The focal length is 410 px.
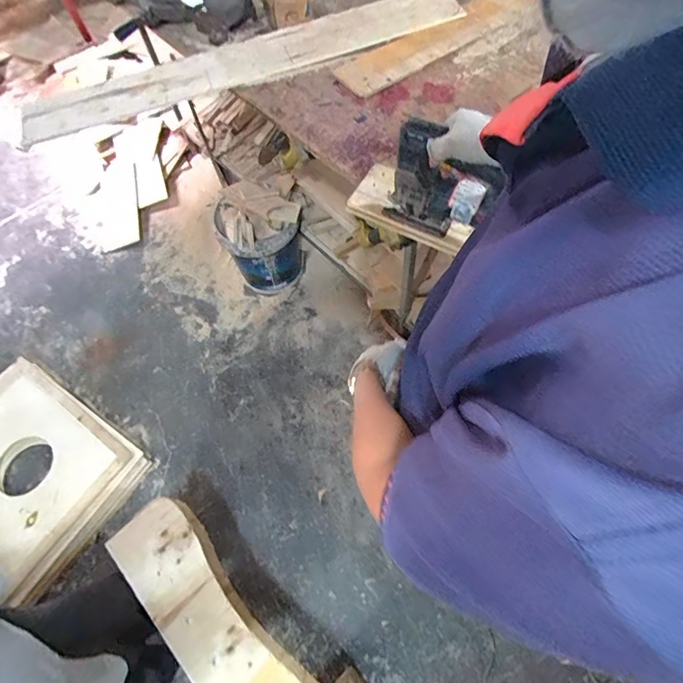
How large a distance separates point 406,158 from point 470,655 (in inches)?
48.23

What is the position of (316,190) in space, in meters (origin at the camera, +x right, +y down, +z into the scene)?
(-0.080, -0.482, 1.305)

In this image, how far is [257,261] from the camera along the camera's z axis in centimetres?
139.4

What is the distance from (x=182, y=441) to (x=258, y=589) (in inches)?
20.47

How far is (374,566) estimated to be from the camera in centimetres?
118.6

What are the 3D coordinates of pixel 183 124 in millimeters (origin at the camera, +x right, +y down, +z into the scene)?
(-641, -880, 1662)

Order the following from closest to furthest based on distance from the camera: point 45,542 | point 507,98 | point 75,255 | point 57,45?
point 507,98 < point 45,542 < point 75,255 < point 57,45

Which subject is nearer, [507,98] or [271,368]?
[507,98]

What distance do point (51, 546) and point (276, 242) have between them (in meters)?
1.145

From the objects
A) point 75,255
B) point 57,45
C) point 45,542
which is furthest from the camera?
point 57,45

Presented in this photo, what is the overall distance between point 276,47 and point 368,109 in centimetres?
30.1

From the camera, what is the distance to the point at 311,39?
98.3cm

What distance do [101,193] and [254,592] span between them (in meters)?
1.665

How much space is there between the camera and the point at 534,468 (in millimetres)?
114

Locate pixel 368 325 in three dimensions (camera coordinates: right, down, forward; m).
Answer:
(0.098, -0.056, 1.470)

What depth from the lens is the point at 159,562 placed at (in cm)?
86.2

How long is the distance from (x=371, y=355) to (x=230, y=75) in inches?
32.83

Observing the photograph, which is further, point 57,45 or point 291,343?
point 57,45

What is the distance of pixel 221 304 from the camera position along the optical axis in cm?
157.0

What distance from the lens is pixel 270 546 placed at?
1230 mm

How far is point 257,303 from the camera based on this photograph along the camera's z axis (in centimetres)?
156.3

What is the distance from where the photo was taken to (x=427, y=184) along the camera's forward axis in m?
0.659

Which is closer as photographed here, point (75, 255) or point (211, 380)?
point (211, 380)
